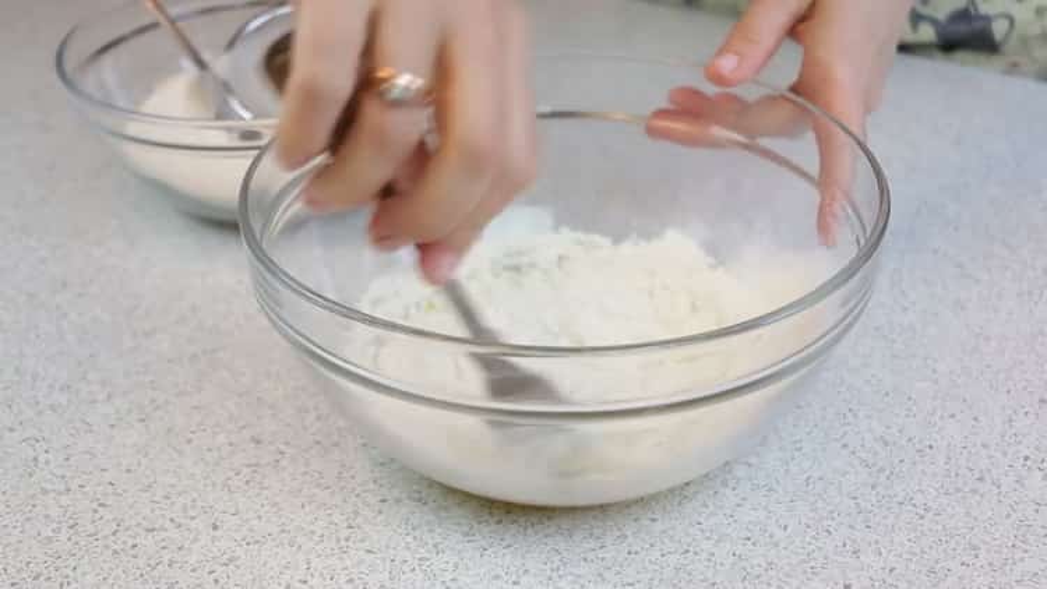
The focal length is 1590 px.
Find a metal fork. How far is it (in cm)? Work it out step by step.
Location: (496, 366)
Edge pixels: (444, 285), (532, 401)
Apparent size = sqrt((532 - 444)^2 + (401 - 285)^2) = 146 px
True size ≈ 4.9 cm
Depth = focal length * true size / apparent size = 1590 * 4.9 / 146 = 53.4 cm
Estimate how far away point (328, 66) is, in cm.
51.0
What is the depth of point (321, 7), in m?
0.513
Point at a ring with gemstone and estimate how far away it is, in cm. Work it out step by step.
Location: (401, 87)
Edge pixels: (370, 78), (432, 98)
Apparent size = sqrt((432 - 370)^2 + (98 - 78)^2) = 65 px
True size ≈ 2.1 cm
Depth = focal length * true size / apparent size = 1590 * 2.1 / 65 = 51.4 cm
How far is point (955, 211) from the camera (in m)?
0.792
